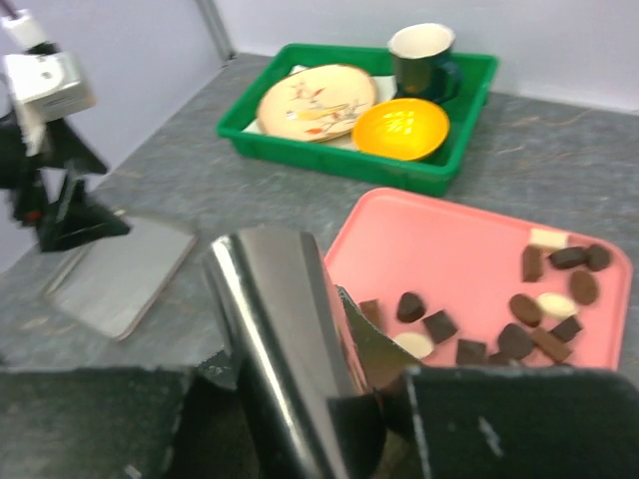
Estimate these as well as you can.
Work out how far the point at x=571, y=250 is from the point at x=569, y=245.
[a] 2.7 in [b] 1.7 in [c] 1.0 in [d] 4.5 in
c
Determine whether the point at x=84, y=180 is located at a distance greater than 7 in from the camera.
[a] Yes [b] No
a
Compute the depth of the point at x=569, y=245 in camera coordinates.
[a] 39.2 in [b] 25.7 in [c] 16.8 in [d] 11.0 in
c
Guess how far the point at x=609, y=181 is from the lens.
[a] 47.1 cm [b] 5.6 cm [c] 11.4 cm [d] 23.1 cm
a
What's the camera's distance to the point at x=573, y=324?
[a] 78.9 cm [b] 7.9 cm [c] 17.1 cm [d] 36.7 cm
d
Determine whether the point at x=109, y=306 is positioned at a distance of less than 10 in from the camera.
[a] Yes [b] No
b
